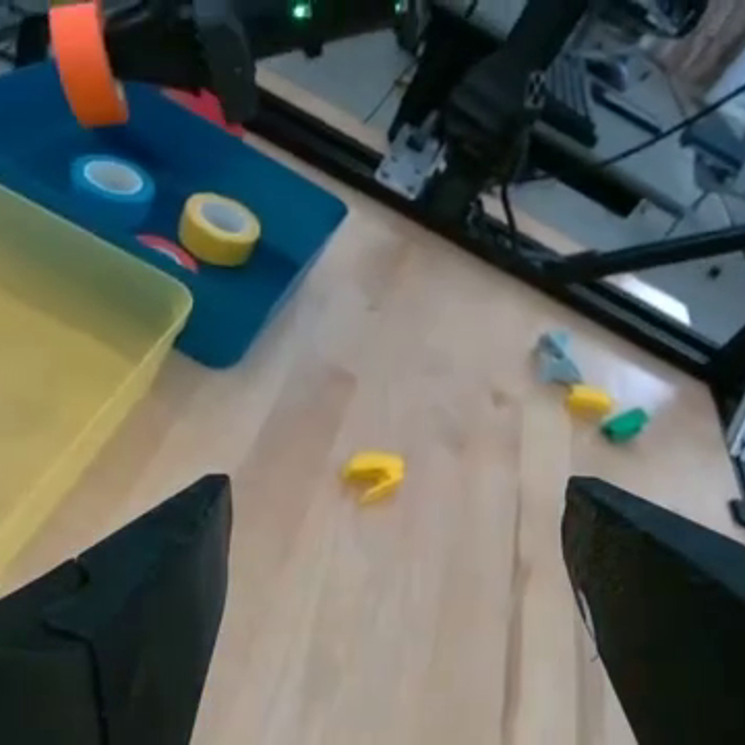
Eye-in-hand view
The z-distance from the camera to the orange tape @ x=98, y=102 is 377 mm.
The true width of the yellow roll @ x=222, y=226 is 57 mm.
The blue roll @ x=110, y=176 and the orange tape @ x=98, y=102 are 128 mm apart.
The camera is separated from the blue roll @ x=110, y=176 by 501 mm.
